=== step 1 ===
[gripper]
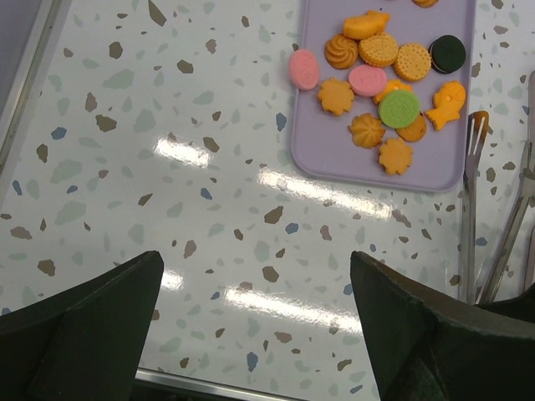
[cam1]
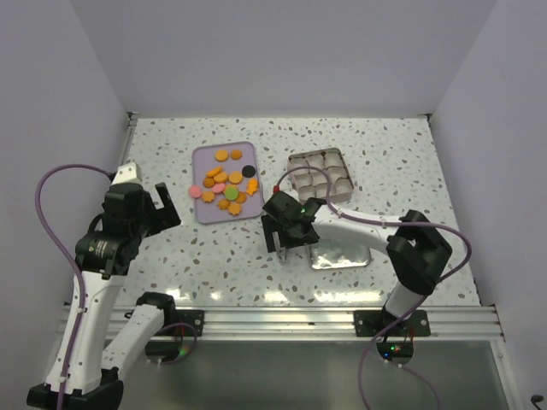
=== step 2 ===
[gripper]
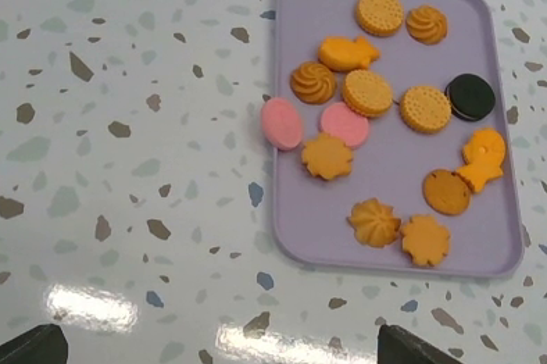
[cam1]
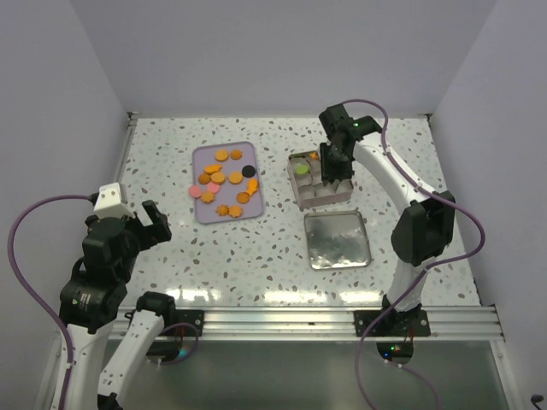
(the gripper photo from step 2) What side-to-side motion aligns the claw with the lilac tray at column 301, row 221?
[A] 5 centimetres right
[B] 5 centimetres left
[A]
